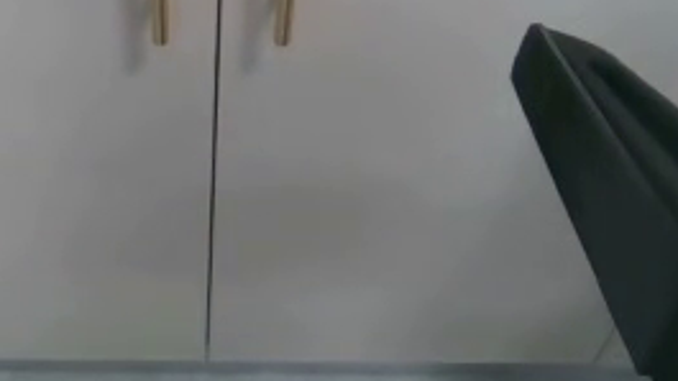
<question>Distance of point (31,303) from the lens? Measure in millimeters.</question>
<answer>764 mm</answer>
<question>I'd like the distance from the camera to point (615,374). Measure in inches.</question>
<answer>42.4 in</answer>
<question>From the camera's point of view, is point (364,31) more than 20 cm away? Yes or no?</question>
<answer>Yes</answer>
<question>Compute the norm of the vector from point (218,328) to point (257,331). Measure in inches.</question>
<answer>1.5 in</answer>
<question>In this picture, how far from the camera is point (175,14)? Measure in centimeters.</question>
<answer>53.2 cm</answer>
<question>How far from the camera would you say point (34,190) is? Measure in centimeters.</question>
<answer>64.1 cm</answer>
